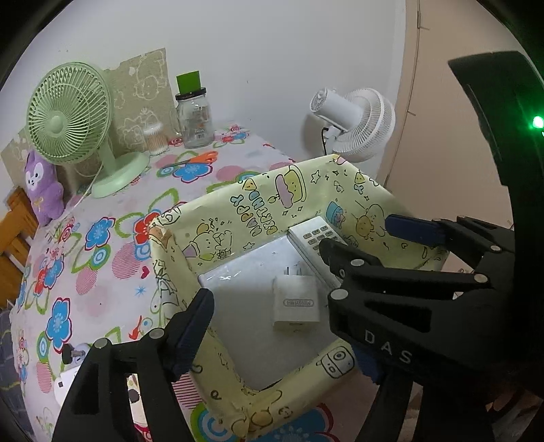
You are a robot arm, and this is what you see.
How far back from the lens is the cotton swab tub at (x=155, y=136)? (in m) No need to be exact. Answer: 0.41 metres
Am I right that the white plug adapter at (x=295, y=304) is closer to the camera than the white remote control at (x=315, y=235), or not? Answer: yes
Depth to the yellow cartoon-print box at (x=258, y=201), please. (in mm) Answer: 188 millimetres
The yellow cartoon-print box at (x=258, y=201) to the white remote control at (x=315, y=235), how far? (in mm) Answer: 74 millimetres
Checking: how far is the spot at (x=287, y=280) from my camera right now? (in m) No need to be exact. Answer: 0.18 metres
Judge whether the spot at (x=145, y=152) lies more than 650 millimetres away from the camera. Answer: no
